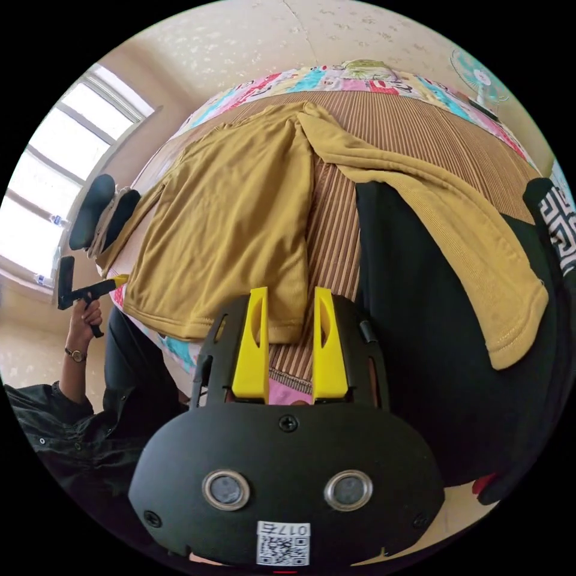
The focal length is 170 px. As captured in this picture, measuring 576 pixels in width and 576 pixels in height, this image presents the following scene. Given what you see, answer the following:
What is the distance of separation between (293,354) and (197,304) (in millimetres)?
146

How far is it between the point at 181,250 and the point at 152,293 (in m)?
0.10

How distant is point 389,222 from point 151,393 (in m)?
0.58

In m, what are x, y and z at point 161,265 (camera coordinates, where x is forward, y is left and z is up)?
(0.261, 0.237, 0.054)

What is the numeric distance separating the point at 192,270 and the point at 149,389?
371 millimetres

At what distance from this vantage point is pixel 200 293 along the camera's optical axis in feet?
0.71

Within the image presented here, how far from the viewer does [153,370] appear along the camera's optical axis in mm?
355

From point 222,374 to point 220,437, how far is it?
29 millimetres

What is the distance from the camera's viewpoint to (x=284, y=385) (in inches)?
6.91

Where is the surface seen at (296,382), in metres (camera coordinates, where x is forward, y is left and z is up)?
(0.171, -0.009, -0.097)

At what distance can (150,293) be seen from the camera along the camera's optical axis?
0.26m

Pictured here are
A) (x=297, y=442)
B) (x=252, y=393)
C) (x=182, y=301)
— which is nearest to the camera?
(x=297, y=442)

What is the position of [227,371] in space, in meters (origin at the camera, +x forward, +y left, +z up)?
(0.066, 0.026, -0.034)

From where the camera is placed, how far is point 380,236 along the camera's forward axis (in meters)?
0.13

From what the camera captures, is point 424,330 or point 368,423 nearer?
point 368,423

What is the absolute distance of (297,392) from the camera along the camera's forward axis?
17.2cm

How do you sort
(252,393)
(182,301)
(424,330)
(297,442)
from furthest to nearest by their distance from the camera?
1. (182,301)
2. (424,330)
3. (252,393)
4. (297,442)

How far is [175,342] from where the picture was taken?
0.775 feet

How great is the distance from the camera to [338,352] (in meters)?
0.07

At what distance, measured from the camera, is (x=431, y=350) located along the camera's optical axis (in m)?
0.10

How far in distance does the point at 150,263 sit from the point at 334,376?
36.9 centimetres

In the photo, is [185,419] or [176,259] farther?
[176,259]

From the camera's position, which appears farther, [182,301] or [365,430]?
[182,301]
